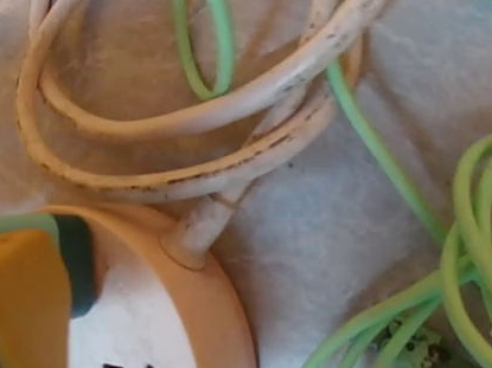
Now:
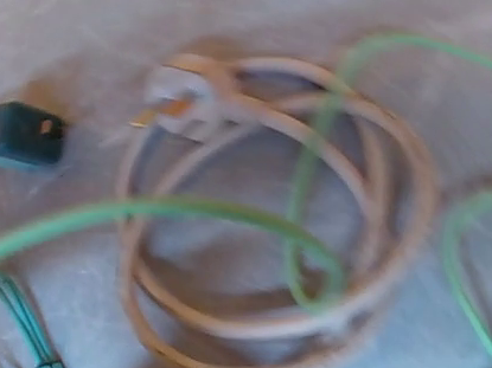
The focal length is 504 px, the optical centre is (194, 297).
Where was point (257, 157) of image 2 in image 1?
out of view
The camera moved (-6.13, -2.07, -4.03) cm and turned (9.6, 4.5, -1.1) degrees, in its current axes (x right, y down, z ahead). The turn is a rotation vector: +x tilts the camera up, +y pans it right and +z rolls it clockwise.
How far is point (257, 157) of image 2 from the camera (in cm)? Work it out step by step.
Same point in image 1: out of view, so can't triangulate
Depth by eye: about 19.6 cm
